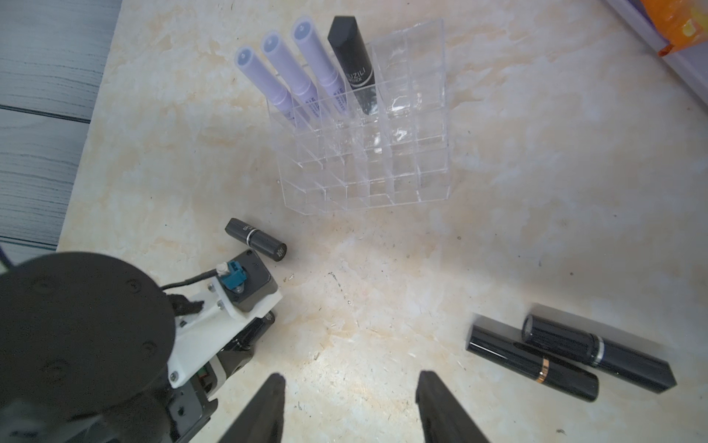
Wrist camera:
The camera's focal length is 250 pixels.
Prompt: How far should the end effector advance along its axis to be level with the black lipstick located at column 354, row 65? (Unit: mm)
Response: 145

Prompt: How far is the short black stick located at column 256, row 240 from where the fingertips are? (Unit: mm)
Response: 196

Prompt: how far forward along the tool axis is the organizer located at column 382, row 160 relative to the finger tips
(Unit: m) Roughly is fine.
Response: 0.18

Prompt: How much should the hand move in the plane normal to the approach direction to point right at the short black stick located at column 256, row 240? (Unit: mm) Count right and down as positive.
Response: (-100, 32)

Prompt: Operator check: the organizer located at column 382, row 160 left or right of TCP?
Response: right

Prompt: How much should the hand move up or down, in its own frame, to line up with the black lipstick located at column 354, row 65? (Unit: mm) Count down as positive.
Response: -110

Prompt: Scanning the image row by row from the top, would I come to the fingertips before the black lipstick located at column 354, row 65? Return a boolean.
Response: False

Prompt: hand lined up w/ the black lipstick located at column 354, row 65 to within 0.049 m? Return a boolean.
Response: False

